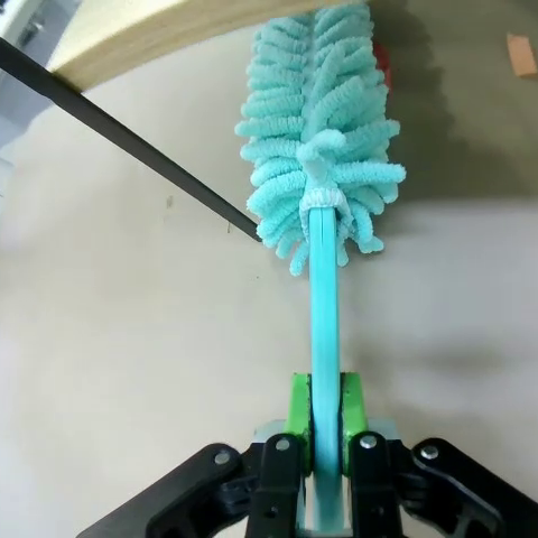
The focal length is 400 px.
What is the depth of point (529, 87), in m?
0.204
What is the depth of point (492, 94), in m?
0.213
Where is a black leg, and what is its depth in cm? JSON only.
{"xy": [35, 73], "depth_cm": 9.3}
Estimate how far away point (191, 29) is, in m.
0.089
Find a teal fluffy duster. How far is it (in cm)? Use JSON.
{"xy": [317, 128], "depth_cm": 14.2}
